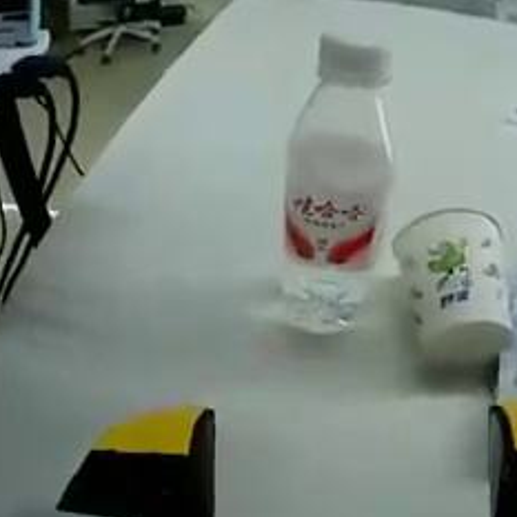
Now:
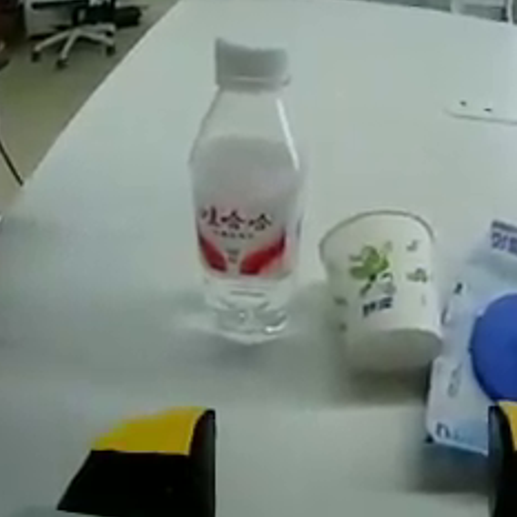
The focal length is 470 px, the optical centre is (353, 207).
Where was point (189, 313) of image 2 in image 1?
[262, 303]
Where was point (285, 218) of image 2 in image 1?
[376, 210]
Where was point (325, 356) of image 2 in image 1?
[396, 348]
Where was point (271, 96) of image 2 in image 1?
[371, 92]
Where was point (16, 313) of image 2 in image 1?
[81, 298]
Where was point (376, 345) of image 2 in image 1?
[451, 336]
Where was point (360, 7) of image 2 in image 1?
[413, 13]
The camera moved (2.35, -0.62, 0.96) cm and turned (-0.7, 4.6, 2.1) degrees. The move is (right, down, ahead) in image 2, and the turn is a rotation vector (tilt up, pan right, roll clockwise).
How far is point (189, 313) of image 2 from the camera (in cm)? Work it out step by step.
Same point in image 1: (262, 303)
Lens distortion: too large to triangulate
Depth by eye ~ 27.6 cm
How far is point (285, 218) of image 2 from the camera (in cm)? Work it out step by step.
Same point in image 1: (376, 210)
Lens distortion: small
With the camera's turn undone = (376, 210) rotated by (0.7, -4.6, -2.1) degrees = (338, 204)
Disparity in x = 338 - 285 = 53 px
Pixels from centre = 338 - 353 = -15 px
Depth = (focal length * move right - pixels from centre * move ahead) / disparity = (470 * 2.35 - (-15) * 0.96) / 53 = (1104.5 - (-14.4)) / 53 = 1118.9 / 53 = 21.1 cm
